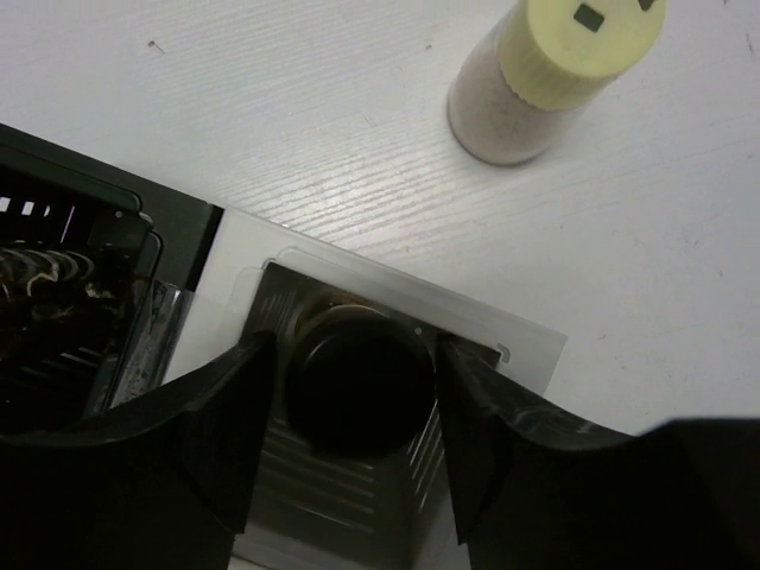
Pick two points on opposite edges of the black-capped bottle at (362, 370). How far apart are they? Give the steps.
Actual size ≈ 4.1 cm
Endpoints: (348, 457), (373, 307)
Apparent size = √((373 - 348)² + (457 - 307)²) = 152 px
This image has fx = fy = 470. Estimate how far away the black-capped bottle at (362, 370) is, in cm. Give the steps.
Depth = focal length · actual size / apparent size = 470 · 4.1 / 152 = 12.7 cm
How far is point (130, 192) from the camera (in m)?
0.132
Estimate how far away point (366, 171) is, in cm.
26.0
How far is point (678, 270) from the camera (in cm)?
26.6
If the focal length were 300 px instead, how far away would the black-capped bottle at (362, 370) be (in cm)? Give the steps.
Depth = focal length · actual size / apparent size = 300 · 4.1 / 152 = 8.1 cm
